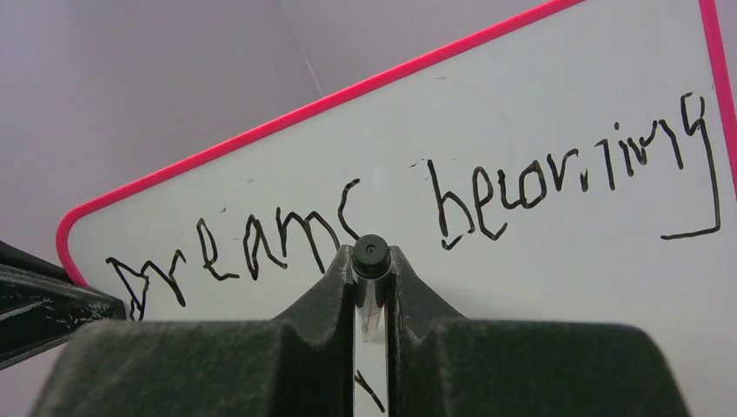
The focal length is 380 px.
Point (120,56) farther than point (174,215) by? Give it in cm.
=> 32 centimetres more distance.
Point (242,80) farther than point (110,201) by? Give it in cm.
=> 46 centimetres more distance.
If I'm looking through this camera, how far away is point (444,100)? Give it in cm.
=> Around 18 centimetres.
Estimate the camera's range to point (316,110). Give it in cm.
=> Around 18 centimetres.
